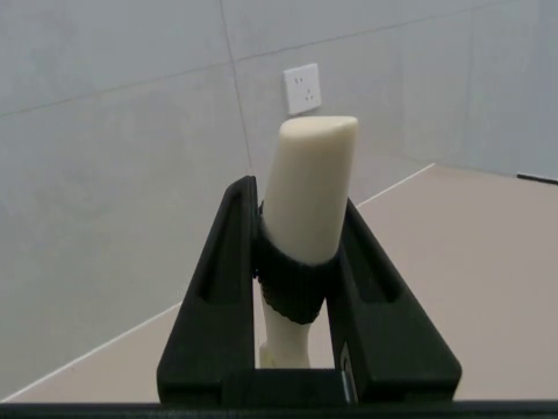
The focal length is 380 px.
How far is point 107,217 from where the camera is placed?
52.3 cm

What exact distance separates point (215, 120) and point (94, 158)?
0.18 meters

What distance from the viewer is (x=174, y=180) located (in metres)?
0.57

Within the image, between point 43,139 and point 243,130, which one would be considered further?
point 243,130

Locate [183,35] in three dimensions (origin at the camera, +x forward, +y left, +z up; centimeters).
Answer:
(51.0, 12.9, 23.4)

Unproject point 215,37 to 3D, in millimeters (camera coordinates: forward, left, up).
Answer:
(539, 90, 243)

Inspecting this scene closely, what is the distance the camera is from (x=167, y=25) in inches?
19.45

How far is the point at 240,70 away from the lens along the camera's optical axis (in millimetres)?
576

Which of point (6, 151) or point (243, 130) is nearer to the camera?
point (6, 151)

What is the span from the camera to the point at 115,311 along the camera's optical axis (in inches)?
22.64

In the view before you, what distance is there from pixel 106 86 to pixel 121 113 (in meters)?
0.04

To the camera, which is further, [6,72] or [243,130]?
[243,130]

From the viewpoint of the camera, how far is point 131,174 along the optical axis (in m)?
0.53

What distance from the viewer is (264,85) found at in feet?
2.00

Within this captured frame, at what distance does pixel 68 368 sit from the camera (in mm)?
551

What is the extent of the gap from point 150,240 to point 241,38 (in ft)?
1.09

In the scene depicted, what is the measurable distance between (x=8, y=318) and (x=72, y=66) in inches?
13.30

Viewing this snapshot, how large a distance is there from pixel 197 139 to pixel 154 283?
24.0cm

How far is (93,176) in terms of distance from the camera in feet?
1.62

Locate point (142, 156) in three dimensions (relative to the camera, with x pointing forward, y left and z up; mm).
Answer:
(526, 192, 74)

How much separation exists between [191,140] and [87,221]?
18.6cm
